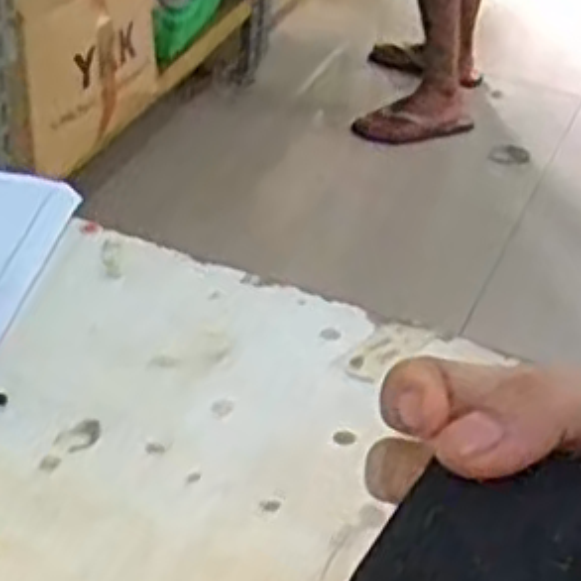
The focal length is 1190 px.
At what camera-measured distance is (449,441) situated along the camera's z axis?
263 millimetres

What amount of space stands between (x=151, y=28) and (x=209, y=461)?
58.95 inches

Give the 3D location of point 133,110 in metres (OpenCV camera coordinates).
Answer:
(-0.246, -0.280, 1.889)

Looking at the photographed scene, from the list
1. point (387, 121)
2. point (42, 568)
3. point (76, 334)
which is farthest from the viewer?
point (387, 121)

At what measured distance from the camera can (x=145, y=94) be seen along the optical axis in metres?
1.933

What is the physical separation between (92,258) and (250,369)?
115mm

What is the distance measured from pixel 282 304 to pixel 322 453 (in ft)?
0.352

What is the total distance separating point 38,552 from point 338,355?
0.184 m

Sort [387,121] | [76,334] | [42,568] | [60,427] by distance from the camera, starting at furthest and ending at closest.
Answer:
[387,121], [76,334], [60,427], [42,568]

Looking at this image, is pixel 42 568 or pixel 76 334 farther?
pixel 76 334

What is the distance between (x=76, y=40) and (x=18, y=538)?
4.246ft

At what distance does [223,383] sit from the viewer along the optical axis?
547 millimetres

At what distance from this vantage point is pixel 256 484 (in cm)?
49.7

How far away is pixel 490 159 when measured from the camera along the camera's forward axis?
2212 mm

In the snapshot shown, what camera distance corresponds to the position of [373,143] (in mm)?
2167

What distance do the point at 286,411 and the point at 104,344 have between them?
0.094m

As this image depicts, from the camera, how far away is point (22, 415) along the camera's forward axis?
0.514 meters

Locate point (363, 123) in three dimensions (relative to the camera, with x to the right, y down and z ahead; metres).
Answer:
(0.128, -0.290, 2.133)

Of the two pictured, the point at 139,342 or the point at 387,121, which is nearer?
the point at 139,342

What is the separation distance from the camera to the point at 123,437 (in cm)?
51.5

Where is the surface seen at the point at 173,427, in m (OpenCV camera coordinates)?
(-0.052, 0.061, 0.522)

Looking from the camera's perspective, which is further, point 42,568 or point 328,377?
point 328,377

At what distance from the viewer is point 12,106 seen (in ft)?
5.377
